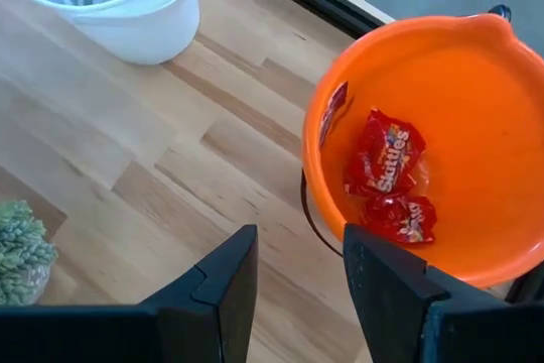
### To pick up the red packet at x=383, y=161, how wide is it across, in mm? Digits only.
52

